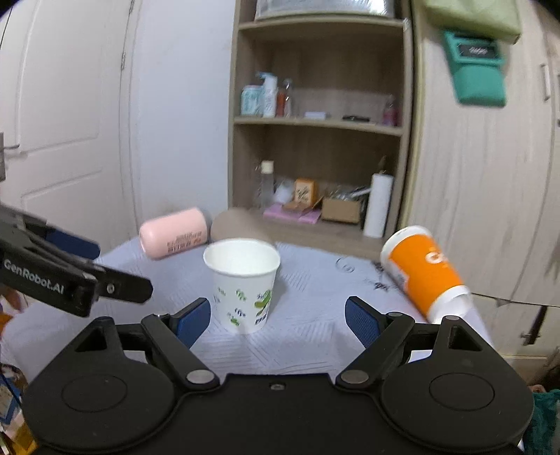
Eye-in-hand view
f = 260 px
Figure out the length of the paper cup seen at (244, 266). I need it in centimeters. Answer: 9.8 centimeters.
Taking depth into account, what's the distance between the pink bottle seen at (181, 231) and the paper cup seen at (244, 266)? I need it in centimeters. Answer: 16.1 centimeters.
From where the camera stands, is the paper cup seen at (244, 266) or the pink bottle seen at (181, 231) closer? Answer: The paper cup.
